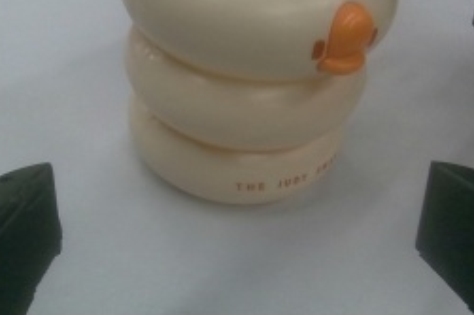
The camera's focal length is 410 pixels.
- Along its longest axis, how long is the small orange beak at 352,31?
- 20 mm
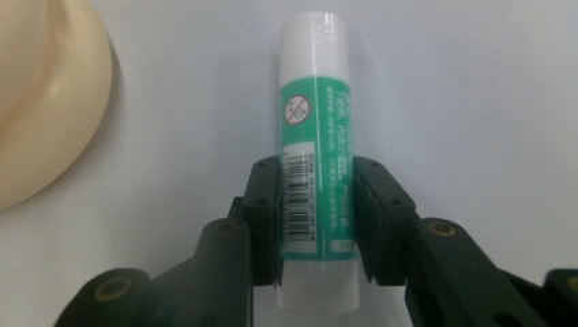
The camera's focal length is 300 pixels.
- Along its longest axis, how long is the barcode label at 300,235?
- 27 mm
